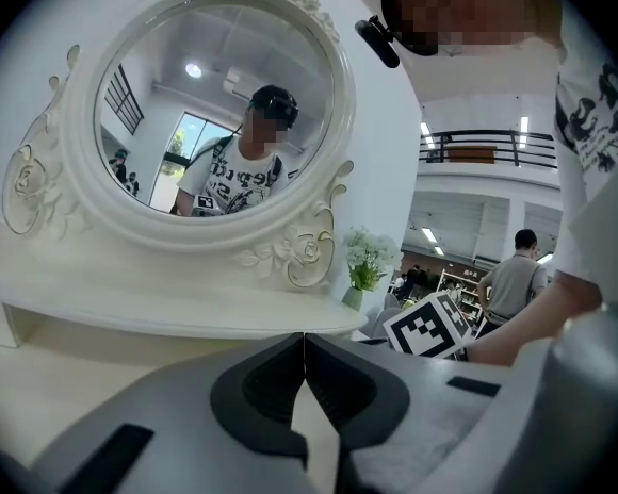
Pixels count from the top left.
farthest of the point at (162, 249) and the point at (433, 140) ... the point at (433, 140)
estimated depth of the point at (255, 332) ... 17 centimetres
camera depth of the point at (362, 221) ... 48 centimetres
